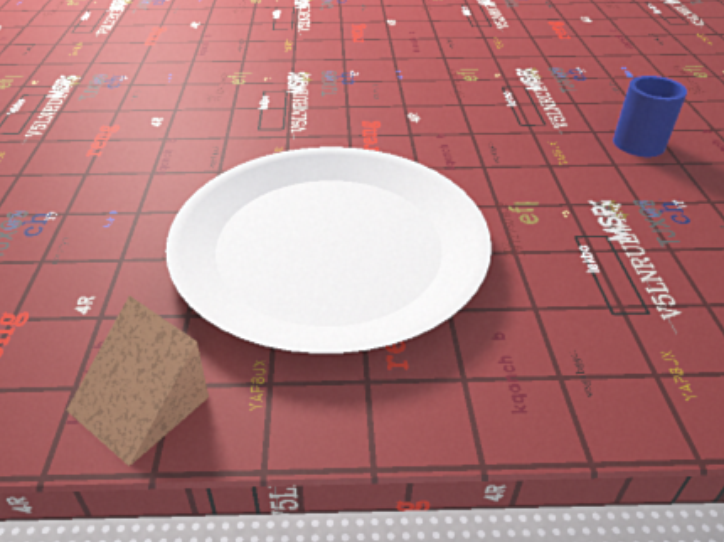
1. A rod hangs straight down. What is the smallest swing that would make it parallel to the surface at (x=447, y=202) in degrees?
65
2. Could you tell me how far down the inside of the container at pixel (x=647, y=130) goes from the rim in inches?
1.8
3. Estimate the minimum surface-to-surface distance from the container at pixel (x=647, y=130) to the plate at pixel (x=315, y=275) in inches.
6.3
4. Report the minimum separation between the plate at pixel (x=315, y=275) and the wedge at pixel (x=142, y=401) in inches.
1.1
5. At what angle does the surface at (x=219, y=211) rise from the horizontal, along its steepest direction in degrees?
24
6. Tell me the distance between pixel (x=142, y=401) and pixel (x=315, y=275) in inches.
5.2
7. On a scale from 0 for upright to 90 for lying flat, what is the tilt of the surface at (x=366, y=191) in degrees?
88
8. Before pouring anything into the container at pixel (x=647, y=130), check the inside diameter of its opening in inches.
1.3
